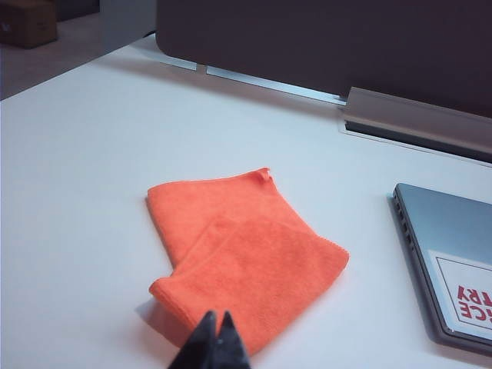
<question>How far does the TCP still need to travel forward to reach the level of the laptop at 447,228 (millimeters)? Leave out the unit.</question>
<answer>263</answer>
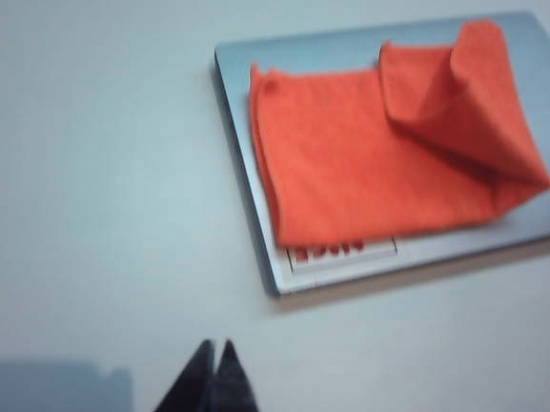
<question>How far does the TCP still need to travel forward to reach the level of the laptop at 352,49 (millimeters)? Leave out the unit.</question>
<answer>336</answer>
